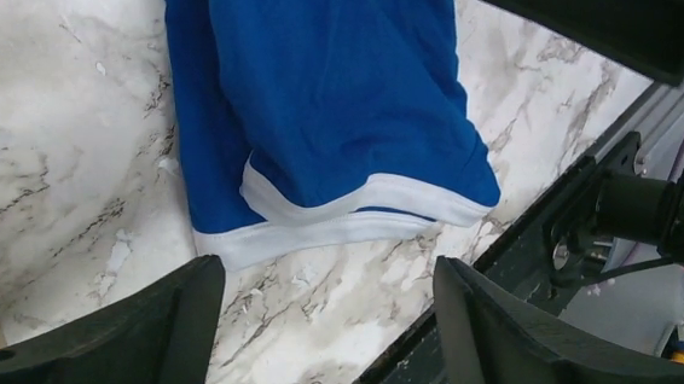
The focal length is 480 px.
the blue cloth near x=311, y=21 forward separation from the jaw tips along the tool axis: 4 in.
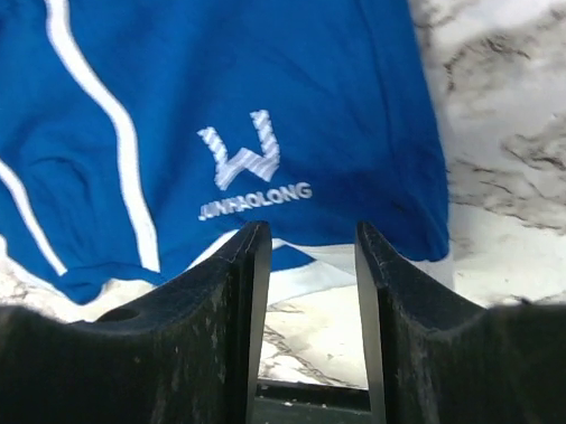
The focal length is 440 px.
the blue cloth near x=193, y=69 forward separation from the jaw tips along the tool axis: 2 in.
